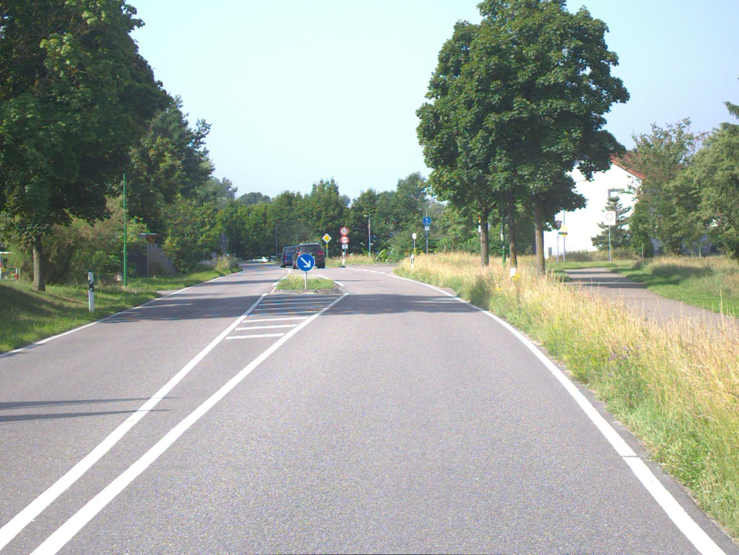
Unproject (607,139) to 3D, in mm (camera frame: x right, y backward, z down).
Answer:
(7855, -52207, -4520)

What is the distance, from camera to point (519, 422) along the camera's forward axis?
13855 mm

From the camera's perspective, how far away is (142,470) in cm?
1074

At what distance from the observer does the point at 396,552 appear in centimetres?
793

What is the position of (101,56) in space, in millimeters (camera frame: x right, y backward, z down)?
(-5895, -34757, -4813)

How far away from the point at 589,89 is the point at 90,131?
803 inches

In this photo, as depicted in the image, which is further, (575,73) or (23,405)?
(575,73)

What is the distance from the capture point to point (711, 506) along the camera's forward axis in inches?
374

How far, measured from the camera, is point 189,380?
1781 centimetres

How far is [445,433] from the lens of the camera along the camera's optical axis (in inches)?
509

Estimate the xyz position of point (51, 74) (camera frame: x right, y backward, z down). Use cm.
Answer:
(-859, -4268, -543)

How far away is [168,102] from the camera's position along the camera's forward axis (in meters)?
40.0

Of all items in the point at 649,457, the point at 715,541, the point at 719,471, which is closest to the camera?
the point at 715,541

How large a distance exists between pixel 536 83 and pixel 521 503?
44.7 m

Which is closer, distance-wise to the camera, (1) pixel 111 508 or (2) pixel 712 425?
(1) pixel 111 508

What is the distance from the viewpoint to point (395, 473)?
423 inches

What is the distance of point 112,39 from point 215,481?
1282 inches

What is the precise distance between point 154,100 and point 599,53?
17.7 meters

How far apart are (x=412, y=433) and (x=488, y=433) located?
63 centimetres

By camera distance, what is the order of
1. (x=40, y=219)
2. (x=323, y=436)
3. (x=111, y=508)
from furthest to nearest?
1. (x=40, y=219)
2. (x=323, y=436)
3. (x=111, y=508)

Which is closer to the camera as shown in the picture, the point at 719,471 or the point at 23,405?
the point at 719,471

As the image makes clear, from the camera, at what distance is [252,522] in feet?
28.5

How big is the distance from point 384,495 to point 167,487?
1370 mm
